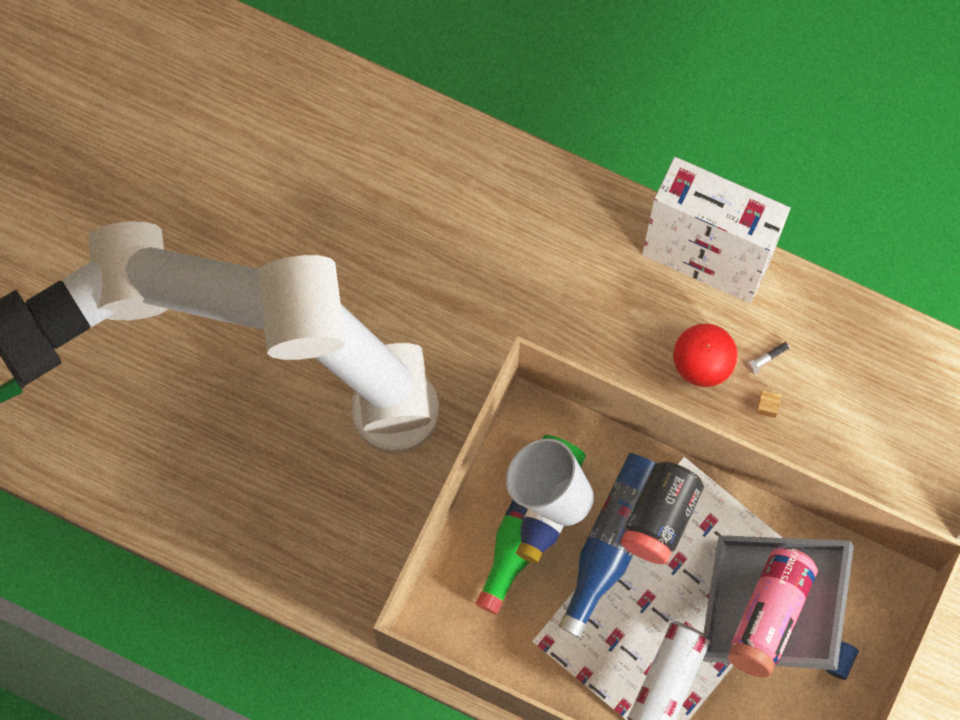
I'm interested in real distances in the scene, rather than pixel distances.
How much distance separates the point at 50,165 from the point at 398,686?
1171mm

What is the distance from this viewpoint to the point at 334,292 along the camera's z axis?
2821 millimetres

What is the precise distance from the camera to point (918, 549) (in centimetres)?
324.3

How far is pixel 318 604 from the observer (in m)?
3.287

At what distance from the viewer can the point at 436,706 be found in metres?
4.185

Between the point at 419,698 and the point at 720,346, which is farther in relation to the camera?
the point at 419,698

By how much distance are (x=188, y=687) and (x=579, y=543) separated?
43.55 inches

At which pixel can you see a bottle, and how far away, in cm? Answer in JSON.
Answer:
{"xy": [606, 544], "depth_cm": 318.7}

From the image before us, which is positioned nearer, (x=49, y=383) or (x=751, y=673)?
(x=751, y=673)

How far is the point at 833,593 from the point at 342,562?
2.029ft

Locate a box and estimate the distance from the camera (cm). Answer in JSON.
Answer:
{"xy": [713, 229], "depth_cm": 318.7}

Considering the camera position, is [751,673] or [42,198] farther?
[42,198]

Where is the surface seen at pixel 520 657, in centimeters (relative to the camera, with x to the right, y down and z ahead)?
(5.1, 37.2, 326.8)

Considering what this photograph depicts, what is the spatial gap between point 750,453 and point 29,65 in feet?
3.592

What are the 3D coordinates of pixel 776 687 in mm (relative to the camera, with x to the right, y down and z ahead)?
(370, 409, 3259)

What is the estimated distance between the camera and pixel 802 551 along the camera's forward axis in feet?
10.489

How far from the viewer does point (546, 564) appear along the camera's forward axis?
3298mm

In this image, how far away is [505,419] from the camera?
3347 mm

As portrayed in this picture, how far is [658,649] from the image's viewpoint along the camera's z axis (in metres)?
3.153
